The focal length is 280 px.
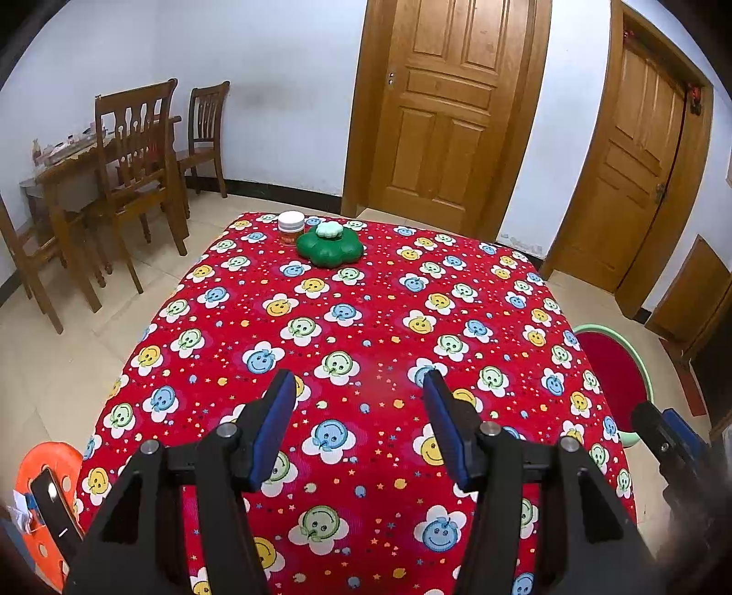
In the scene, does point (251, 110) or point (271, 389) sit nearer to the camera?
point (271, 389)

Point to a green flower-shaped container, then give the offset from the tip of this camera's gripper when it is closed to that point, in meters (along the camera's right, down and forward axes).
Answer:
(329, 246), offset (-0.046, -0.111, 0.245)

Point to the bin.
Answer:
(613,370)

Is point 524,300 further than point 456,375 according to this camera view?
Yes

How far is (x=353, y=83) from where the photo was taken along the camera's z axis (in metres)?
1.219

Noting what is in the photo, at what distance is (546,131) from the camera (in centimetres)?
102.7

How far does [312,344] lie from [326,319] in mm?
40

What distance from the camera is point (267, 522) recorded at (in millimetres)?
146

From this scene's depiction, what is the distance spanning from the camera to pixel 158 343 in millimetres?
244

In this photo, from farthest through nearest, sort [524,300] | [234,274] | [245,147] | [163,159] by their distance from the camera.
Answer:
[245,147]
[163,159]
[524,300]
[234,274]

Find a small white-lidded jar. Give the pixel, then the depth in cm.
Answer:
(291, 227), 39.1 cm

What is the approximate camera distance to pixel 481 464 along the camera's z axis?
0.213 ft

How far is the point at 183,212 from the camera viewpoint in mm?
1305

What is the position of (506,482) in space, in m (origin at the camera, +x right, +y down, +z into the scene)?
(0.036, 0.045, 0.053)

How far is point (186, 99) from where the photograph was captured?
143.7cm

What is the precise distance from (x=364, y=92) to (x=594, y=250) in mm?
1825

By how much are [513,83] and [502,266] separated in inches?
57.80

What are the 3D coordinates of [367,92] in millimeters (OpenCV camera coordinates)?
(25, -1163, 1238)

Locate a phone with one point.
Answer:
[50,499]

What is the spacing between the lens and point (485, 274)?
1.371 ft

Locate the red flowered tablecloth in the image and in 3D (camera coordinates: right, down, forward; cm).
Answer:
[366, 293], at (0.4, -1.1, 34.5)

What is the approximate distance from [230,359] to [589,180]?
1.776 metres
